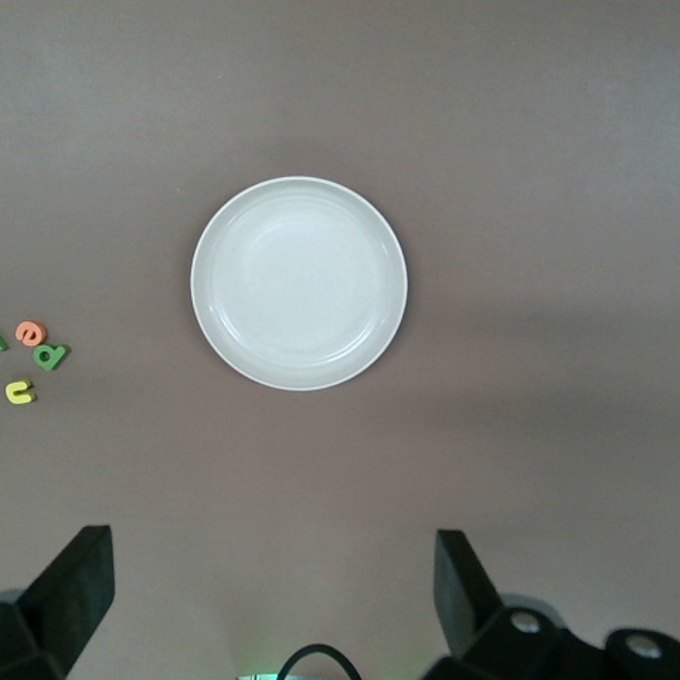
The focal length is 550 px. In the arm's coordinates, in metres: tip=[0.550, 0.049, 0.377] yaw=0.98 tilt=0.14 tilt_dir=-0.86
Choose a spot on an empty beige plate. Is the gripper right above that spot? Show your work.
Empty beige plate: pixel (298, 282)
Going straight down, the gripper lands at: (314, 306)
Error right in the picture ≈ -0.014 m
Error up in the picture ≈ 0.023 m
Picture right, in the arm's axes = (cos(yaw), sin(yaw)) = (cos(0.98), sin(0.98)) = (0.557, 0.830)
Picture up, in the arm's axes = (-sin(yaw), cos(yaw)) = (-0.830, 0.557)
Move = error right × picture right + error up × picture up = -0.014 × (0.557, 0.830) + 0.023 × (-0.830, 0.557) = (-0.027, 0.001) m
Goal = tip + move = (0.550, 0.049) + (-0.027, 0.001) = (0.523, 0.050) m
Length of the move = √((-0.027)² + 0.001²) = 0.027 m
Lined up (within 0.02 m)? 0.027 ≥ 0.02, so no
